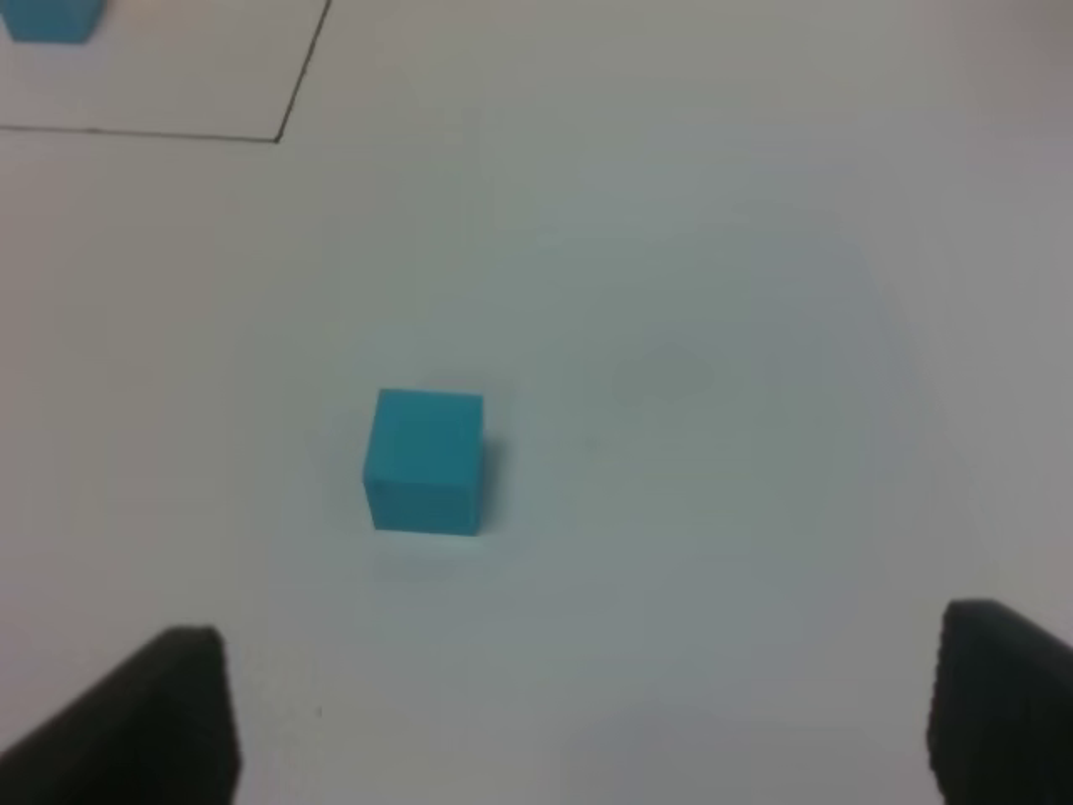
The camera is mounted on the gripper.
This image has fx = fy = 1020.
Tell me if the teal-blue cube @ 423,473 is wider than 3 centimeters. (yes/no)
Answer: yes
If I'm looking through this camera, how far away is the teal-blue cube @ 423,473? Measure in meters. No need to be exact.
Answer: I'd estimate 0.37 meters.
